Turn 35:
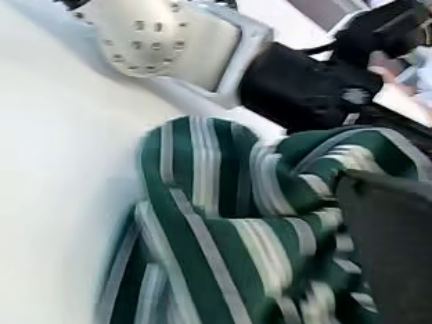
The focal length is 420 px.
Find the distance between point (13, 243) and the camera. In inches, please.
Approx. 6.5 inches
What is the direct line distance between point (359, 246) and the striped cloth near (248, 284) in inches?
Approx. 3.4 inches
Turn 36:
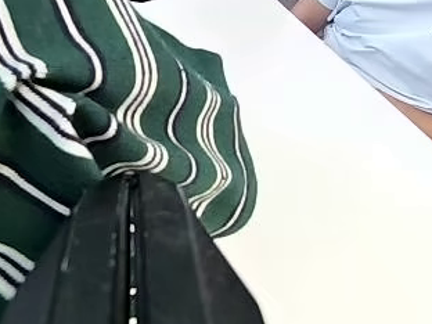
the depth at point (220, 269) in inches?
Approx. 2.7 inches
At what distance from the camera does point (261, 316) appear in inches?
Approx. 2.5 inches
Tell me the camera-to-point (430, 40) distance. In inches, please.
Approx. 29.0 inches
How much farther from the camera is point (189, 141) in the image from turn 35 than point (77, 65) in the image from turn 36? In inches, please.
5.5 inches
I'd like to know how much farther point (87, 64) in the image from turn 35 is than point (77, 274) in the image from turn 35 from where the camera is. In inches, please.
Approx. 3.5 inches
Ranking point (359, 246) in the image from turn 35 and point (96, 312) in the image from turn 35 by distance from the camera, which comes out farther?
Point (96, 312) in the image from turn 35
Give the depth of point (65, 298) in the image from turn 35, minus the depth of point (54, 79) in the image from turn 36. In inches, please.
3.3 inches
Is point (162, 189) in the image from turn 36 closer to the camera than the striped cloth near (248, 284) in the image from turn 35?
Yes
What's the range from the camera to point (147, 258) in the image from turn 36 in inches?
Approx. 2.6 inches
